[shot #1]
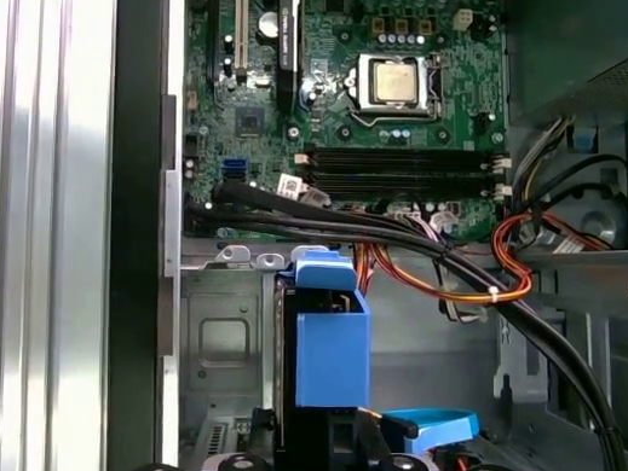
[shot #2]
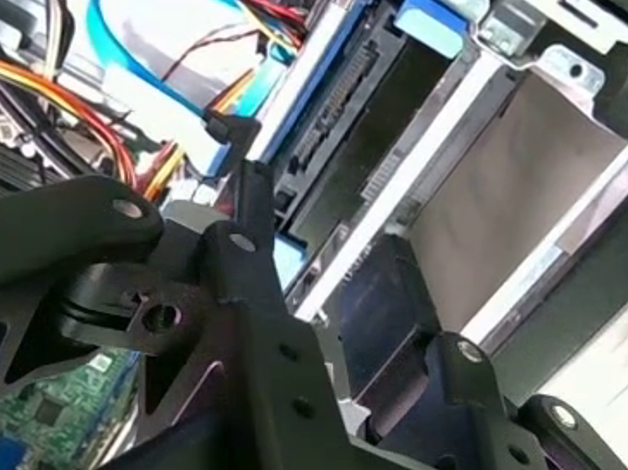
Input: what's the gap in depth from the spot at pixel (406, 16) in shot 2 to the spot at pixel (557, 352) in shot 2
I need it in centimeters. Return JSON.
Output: {"value_cm": 2.7}
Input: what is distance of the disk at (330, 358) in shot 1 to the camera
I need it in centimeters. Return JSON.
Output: {"value_cm": 12.4}
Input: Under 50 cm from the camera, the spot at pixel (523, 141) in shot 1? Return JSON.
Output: {"value": true}
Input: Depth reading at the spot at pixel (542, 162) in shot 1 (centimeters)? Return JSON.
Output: {"value_cm": 38.0}
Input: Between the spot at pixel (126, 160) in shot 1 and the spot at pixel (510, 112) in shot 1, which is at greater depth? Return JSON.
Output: {"value": "spot at pixel (510, 112) in shot 1"}
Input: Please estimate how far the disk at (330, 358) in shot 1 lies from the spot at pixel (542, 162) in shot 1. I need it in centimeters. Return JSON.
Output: {"value_cm": 32.2}
